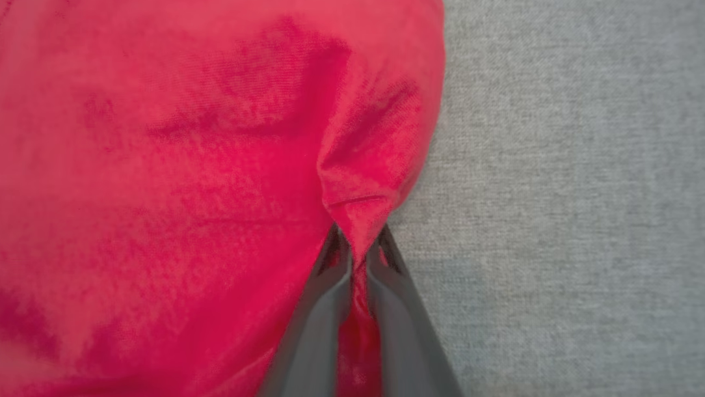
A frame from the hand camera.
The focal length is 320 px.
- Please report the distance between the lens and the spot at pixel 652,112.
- 4 inches
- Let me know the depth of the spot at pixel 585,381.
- 4 inches
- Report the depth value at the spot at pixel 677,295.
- 4 inches
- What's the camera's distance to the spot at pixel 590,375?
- 4 inches
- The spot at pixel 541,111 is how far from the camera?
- 4 inches
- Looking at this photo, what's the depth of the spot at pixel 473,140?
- 4 inches
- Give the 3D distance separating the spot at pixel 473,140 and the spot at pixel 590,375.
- 3 inches
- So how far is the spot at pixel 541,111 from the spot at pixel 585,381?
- 3 inches
